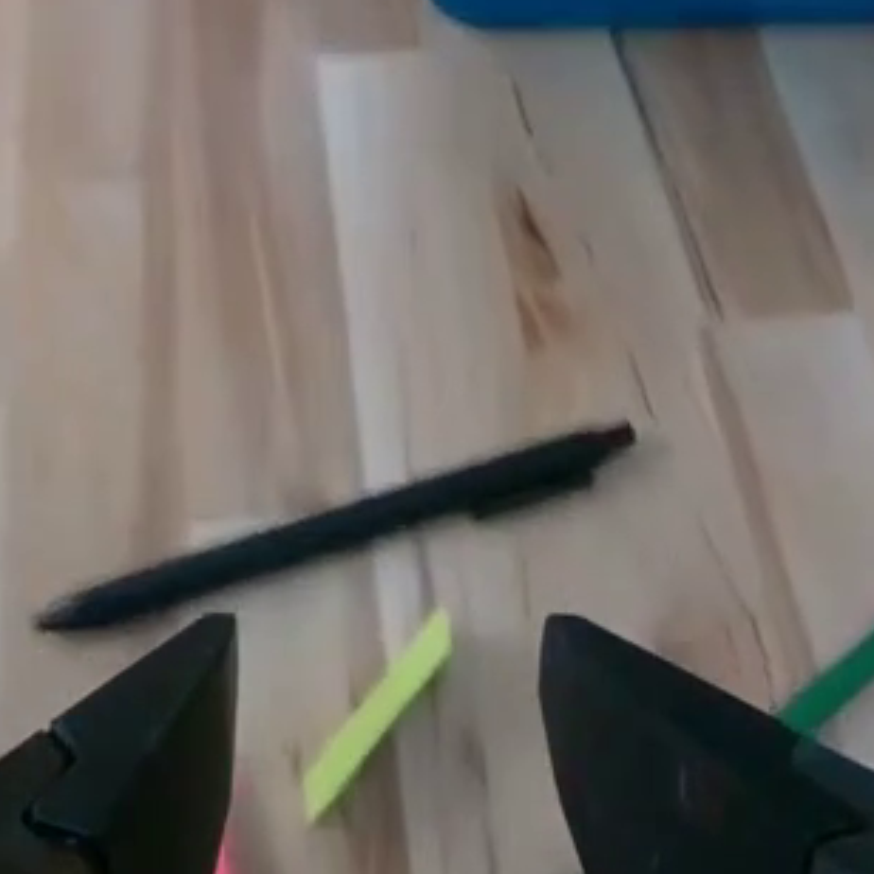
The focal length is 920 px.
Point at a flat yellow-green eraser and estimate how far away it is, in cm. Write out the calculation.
Pixel: (378, 710)
Edge pixels: (305, 805), (449, 622)
Apparent size = sqrt((449 - 305)^2 + (805 - 622)^2) = 233 px
Actual size ≈ 4.7 cm
Depth = focal length * actual size / apparent size = 920 * 4.7 / 233 = 18.6 cm
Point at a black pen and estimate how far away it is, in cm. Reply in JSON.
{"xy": [341, 523], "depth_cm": 21.3}
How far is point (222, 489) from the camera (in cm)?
22.5
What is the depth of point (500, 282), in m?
0.245
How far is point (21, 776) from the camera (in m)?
0.067
